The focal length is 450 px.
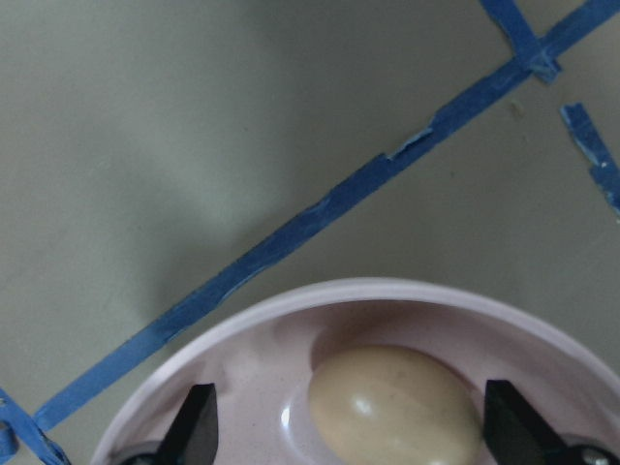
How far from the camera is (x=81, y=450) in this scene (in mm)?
176

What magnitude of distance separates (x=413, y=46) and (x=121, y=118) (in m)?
0.104

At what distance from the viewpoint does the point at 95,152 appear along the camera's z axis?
157 millimetres

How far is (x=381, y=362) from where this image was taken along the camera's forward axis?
154mm

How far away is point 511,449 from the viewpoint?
0.126 m

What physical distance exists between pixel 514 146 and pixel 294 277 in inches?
3.71

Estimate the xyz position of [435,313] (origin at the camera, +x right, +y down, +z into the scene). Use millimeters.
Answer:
(43, 29, 161)

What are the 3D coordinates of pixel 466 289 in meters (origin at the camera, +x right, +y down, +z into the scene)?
(0.059, 0.022, 0.173)

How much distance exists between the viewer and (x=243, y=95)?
156 mm

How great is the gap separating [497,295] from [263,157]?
10.4 cm

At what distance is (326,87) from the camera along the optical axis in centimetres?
15.7

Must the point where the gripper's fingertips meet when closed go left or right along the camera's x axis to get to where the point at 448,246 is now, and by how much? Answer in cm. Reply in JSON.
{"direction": "right", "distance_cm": 3.9}

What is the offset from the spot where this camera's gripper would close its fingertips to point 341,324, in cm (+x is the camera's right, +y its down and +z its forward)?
(-0.2, -2.5, 0.1)

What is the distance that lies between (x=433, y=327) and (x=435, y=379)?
1.8 cm

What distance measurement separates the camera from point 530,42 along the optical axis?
0.158 meters

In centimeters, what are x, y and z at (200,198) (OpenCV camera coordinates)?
(-4.1, -1.2, 16.1)

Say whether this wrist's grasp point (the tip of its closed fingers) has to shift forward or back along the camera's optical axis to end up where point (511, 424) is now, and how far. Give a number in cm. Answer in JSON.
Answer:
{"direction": "back", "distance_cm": 3.5}

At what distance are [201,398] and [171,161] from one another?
0.081 metres

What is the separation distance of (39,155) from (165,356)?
0.085 metres

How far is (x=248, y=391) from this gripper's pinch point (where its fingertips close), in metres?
0.036

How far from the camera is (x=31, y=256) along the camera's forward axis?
0.162 m

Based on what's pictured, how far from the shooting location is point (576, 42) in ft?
0.520
